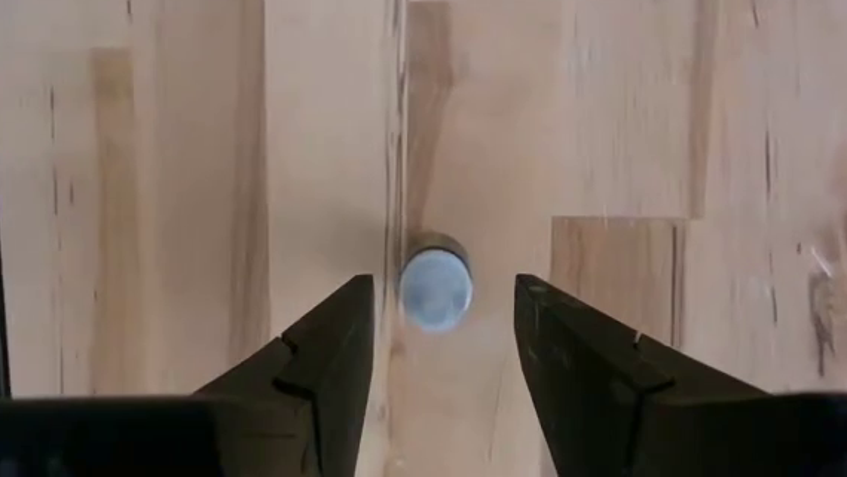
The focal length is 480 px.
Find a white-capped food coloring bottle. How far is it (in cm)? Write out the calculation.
Location: (436, 284)
Endpoints: (400, 283), (471, 283)
Span in pixels = 471 − 400 = 71 px
Physical span ≈ 1.8 cm
Distance = focal length × physical span ÷ span in pixels = 480 × 1.8 ÷ 71 = 12.2 cm
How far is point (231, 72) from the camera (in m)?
0.148
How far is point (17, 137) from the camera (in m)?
0.156
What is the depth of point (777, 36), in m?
0.135
